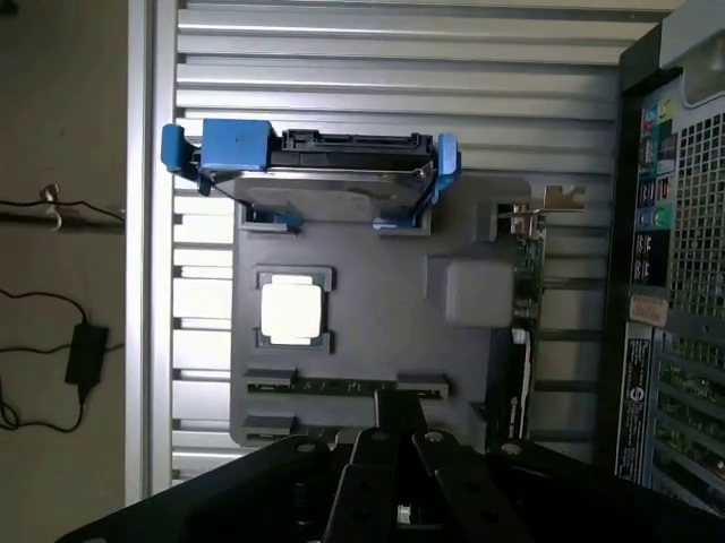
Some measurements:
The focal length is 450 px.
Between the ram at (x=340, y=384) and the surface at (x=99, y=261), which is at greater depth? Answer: The surface at (x=99, y=261), I'd say.
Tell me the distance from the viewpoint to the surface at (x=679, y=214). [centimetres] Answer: Estimated at 27 cm.
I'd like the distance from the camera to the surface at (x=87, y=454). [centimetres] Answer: Around 122 cm.
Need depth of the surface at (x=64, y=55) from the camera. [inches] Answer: Looks like 47 in.
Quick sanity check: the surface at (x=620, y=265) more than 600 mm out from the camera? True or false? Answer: false
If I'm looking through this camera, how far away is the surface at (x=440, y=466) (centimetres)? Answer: That's 9 cm.
